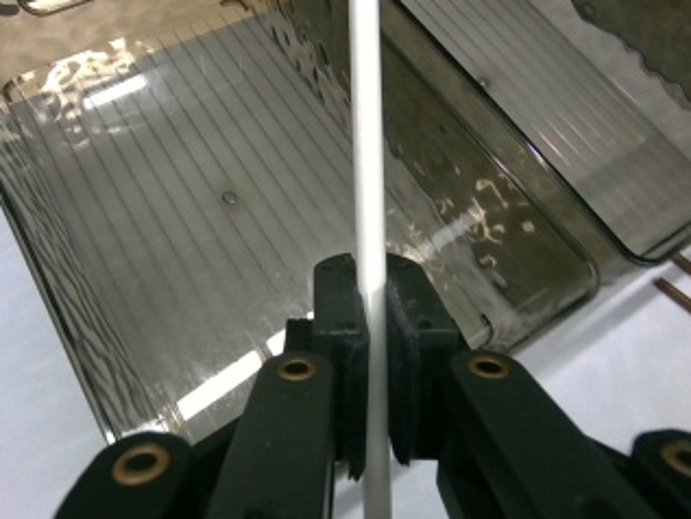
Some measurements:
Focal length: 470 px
In this picture, how far from the camera is point (626, 201)? 26.5 cm.
What's the distance between point (243, 219) and point (33, 186)? 10.0 cm.
Measured from the camera, is point (419, 284) farther than point (33, 186)? Write 1 for yes and 0 for no. 0
distance camera point (243, 219) 23.2 cm.
